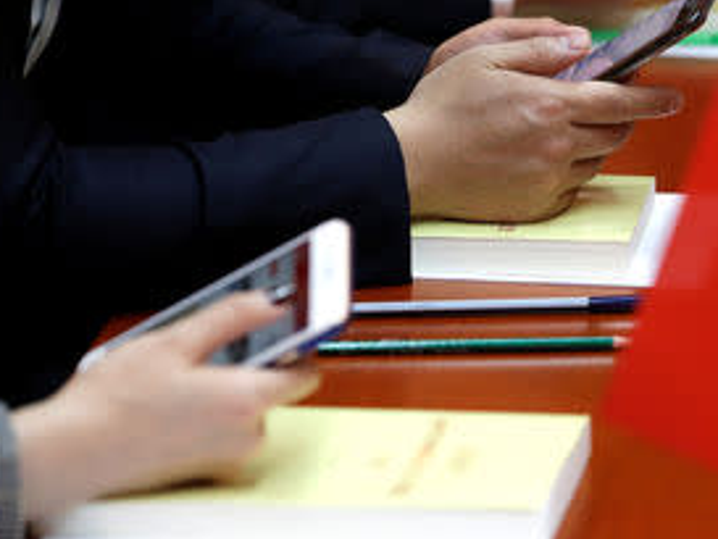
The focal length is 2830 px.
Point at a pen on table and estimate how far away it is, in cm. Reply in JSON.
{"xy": [472, 345], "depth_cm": 131.4}
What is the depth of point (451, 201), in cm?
142.4
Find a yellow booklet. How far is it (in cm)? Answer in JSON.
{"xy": [374, 482], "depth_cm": 116.1}
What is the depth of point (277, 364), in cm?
116.7
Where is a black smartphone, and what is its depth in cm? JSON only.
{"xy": [648, 35], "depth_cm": 139.4}
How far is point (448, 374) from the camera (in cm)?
129.5
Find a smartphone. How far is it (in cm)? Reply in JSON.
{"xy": [287, 287], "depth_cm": 119.5}
